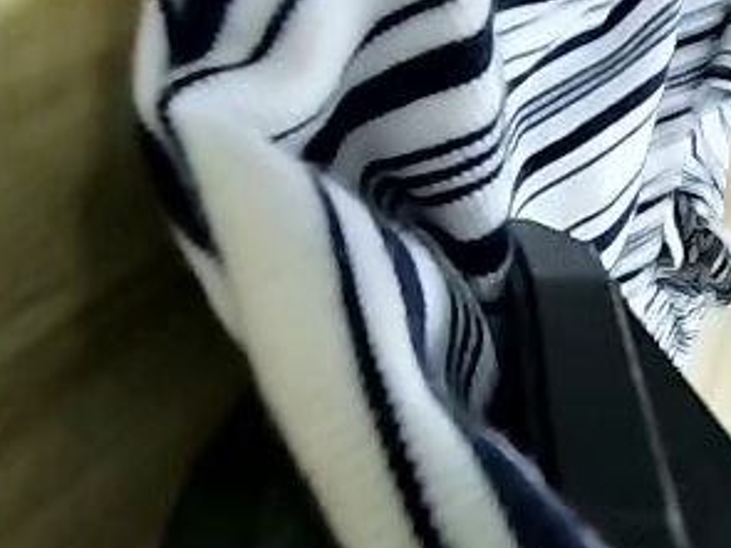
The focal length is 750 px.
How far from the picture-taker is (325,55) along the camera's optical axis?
6.1 centimetres

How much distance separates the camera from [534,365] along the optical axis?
67 mm

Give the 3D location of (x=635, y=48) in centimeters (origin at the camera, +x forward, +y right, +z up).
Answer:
(12.7, 4.8, 4.1)

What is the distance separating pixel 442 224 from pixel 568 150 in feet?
0.193

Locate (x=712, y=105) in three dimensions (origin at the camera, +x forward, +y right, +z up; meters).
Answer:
(0.194, 0.096, 0.046)

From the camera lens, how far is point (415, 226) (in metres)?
0.072

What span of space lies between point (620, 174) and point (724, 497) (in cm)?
8.6

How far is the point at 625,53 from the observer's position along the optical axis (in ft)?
0.411

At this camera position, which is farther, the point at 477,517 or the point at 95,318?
the point at 95,318

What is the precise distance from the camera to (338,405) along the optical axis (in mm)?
59

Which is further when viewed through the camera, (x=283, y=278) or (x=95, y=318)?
(x=95, y=318)

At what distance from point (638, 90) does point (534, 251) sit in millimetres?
70

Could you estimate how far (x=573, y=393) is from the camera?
0.209 ft

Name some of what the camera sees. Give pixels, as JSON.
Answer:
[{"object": "cloth", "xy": [365, 199]}]

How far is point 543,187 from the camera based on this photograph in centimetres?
12.0

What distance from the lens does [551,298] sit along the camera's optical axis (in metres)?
0.071
